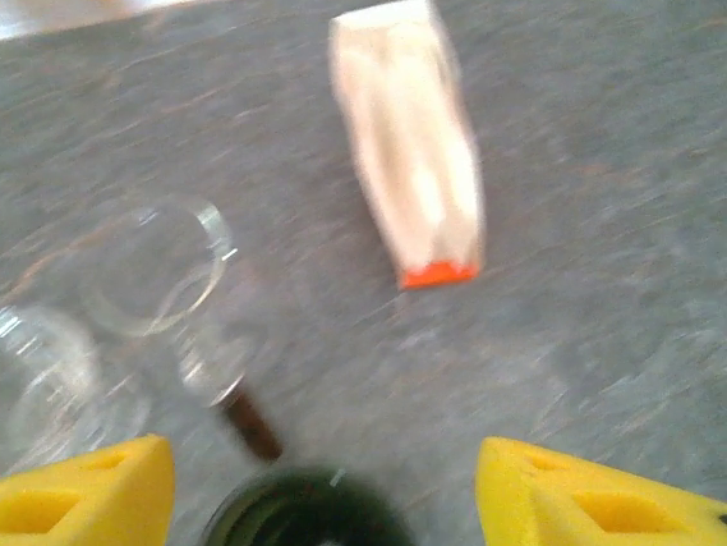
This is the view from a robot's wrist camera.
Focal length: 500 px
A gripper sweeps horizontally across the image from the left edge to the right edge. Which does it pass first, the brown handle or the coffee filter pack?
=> the brown handle
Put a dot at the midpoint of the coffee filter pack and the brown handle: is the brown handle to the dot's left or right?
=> left
